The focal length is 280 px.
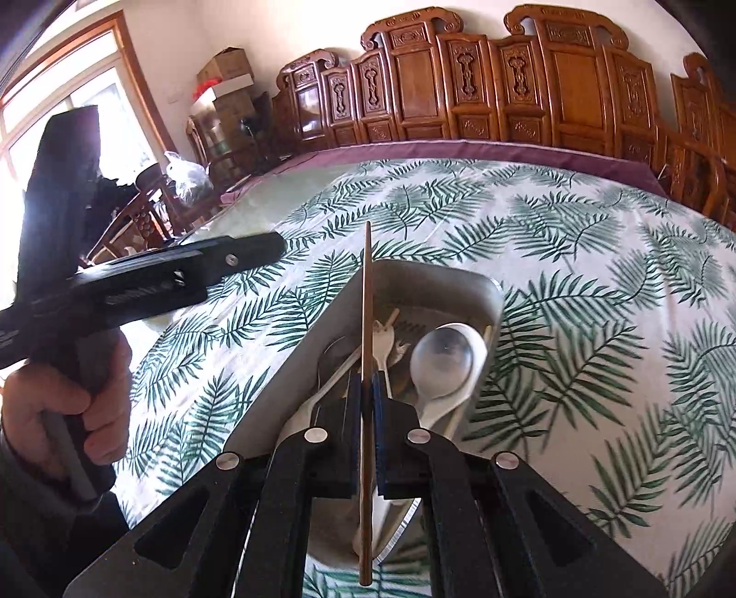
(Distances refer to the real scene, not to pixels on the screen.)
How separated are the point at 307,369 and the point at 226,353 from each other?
147 millimetres

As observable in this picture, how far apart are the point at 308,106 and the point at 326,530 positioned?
1.847 metres

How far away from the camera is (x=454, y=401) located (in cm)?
17.5

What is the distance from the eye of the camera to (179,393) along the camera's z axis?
270 mm

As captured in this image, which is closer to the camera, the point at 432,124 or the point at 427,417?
the point at 427,417

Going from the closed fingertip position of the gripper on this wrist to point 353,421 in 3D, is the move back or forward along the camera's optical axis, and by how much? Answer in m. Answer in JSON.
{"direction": "back", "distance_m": 0.041}

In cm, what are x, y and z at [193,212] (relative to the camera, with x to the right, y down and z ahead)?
(-106.8, -60.7, 143.7)

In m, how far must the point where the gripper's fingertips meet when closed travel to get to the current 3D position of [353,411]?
0.036

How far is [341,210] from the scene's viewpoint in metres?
0.464

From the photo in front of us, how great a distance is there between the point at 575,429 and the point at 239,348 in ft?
1.067

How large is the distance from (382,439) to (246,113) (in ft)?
6.866

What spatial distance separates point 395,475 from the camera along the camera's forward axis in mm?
67

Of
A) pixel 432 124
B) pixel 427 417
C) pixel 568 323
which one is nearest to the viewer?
pixel 427 417

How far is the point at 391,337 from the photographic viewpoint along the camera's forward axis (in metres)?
0.222

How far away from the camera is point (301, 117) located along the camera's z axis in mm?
1420

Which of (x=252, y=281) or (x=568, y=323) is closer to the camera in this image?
(x=568, y=323)

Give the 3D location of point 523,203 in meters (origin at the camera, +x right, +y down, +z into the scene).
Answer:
(0.227, -0.155, 0.343)

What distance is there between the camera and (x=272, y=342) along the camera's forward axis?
0.941 ft

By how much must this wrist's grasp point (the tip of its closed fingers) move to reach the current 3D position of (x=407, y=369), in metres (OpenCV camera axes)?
(0.029, 0.008, 0.079)

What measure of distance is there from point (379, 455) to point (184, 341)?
14.68 inches

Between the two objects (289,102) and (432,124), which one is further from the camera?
(289,102)

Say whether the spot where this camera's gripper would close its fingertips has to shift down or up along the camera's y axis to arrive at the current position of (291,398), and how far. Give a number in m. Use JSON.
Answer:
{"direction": "down", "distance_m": 0.028}

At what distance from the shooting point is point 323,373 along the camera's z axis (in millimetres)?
217

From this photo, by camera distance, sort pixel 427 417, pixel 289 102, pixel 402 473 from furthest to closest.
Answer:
pixel 289 102
pixel 427 417
pixel 402 473

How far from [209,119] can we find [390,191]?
68.82 inches

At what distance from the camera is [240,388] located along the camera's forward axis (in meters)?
0.254

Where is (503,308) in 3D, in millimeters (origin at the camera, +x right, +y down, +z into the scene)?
(88, -1, 168)
